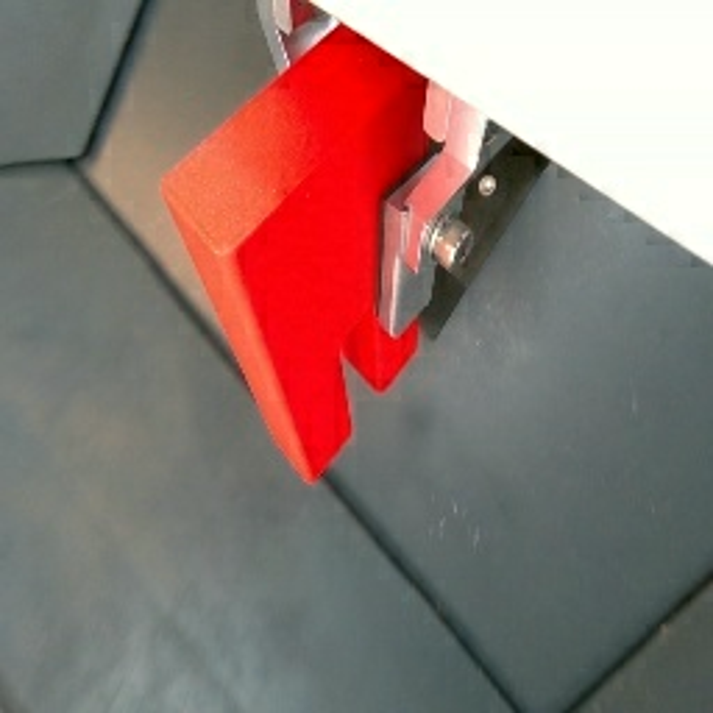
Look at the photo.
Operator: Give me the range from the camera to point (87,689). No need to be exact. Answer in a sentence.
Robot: The camera sees point (87,689) at a depth of 10 in.
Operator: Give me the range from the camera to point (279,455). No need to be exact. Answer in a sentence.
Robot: The camera sees point (279,455) at a depth of 13 in.
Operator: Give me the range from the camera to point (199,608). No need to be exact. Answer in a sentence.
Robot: The camera sees point (199,608) at a depth of 11 in.
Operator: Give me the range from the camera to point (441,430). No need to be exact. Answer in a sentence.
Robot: The camera sees point (441,430) at a depth of 12 in.
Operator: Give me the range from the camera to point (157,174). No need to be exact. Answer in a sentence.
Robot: The camera sees point (157,174) at a depth of 14 in.
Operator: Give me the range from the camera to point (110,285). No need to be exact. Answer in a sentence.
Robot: The camera sees point (110,285) at a depth of 13 in.
